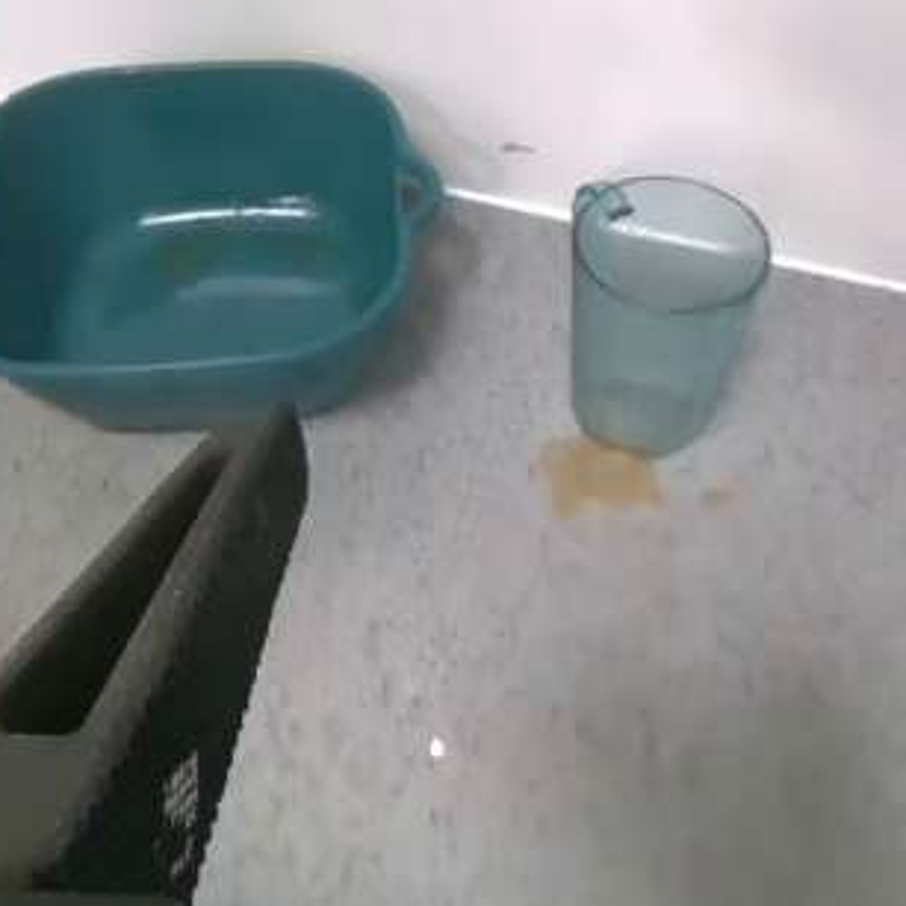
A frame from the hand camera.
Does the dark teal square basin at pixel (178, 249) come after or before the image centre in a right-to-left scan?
After
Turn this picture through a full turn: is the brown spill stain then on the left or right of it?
Right
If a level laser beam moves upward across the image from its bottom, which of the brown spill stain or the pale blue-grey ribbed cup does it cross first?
The brown spill stain
